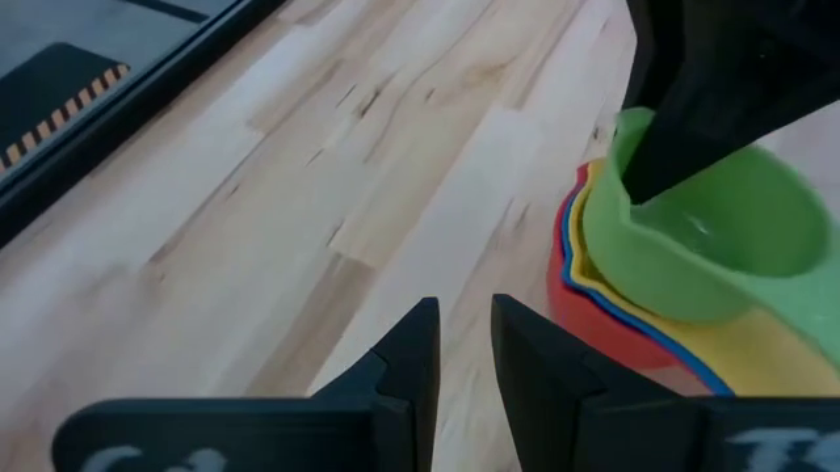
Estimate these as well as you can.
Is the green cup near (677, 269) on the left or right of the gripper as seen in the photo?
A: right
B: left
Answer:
A
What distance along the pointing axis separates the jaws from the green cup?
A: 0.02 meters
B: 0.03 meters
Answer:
B
